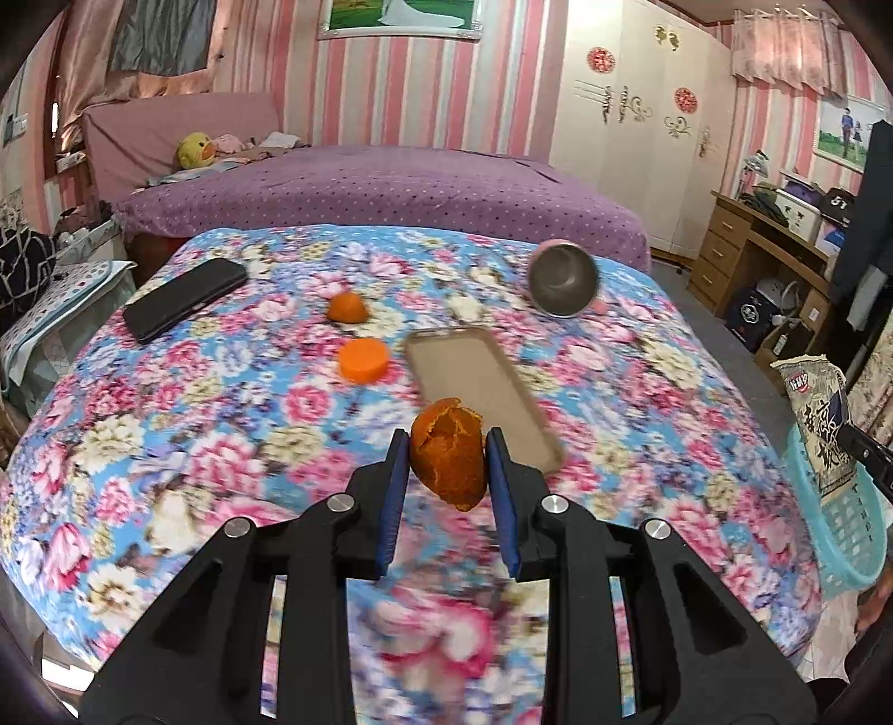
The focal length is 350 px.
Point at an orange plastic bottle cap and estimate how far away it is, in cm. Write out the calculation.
Pixel: (364, 358)
Endpoints: (339, 361), (388, 361)
Apparent span = 388 - 339 = 49 px
Real span: about 3.7 cm
Depth = focal length * real span / apparent span = 350 * 3.7 / 49 = 26.4 cm
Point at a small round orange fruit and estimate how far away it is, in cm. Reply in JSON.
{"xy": [447, 436], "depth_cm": 10.7}
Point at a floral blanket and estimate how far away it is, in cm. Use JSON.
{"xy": [224, 419], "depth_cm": 19.5}
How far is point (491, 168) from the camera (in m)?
1.401
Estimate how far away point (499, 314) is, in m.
0.326
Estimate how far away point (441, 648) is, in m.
0.110
